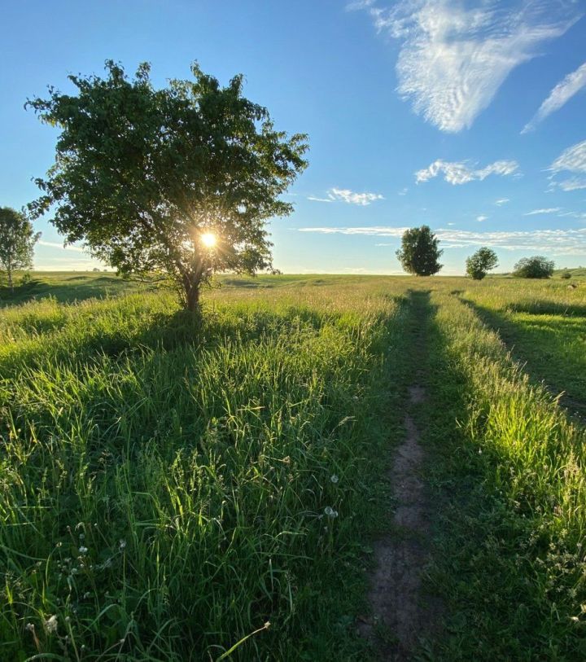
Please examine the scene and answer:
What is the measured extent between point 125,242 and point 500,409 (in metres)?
10.1

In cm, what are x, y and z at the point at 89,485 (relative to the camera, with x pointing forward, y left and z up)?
(262, 170, -130)

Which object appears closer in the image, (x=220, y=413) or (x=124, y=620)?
(x=124, y=620)

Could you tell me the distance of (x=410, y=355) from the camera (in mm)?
9328

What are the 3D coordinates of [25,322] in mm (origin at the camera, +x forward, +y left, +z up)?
(9938, 8486, 284)

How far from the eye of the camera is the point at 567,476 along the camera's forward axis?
3295 millimetres

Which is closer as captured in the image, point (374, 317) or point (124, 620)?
point (124, 620)

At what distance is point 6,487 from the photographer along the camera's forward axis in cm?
263

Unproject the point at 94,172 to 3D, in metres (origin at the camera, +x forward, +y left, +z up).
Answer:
(7.50, 4.75, 3.80)

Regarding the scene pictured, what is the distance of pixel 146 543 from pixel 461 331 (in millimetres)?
10236

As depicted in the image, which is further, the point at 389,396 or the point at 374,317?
the point at 374,317

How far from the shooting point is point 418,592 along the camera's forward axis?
2678 millimetres

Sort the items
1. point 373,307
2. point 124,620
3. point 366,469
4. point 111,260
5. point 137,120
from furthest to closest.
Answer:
point 373,307
point 111,260
point 137,120
point 366,469
point 124,620

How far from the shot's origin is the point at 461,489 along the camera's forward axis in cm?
380

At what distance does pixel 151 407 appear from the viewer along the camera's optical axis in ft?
14.4

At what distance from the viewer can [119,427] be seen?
396 cm

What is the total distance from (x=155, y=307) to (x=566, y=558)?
1083 cm

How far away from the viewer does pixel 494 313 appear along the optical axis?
1653 centimetres

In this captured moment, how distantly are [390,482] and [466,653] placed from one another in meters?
1.82

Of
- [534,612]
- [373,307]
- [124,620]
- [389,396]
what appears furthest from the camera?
[373,307]

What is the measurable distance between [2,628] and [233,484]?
70.2 inches

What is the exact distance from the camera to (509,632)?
229cm

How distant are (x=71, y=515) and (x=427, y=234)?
7412cm
